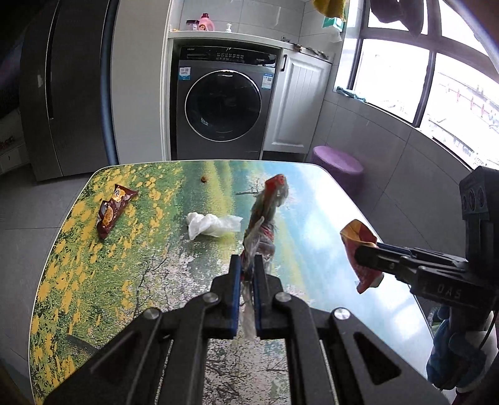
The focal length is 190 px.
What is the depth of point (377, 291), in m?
0.216
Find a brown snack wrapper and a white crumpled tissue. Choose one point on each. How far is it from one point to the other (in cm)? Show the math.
Brown snack wrapper: pixel (114, 210), depth ≈ 24.1 cm
White crumpled tissue: pixel (208, 226), depth ≈ 23.9 cm
Difference across the image ≈ 15.5 cm
Depth difference = 24.1 − 23.9 = 0.2 cm
Straight-line distance = √(difference across the image² + depth difference²) = √(15.5² + 0.2²) = 15.5 cm
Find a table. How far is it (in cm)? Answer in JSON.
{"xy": [312, 218], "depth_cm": 32.0}
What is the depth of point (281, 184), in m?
0.132
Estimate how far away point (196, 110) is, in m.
1.025
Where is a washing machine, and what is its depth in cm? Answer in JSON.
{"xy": [223, 106], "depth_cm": 104.4}
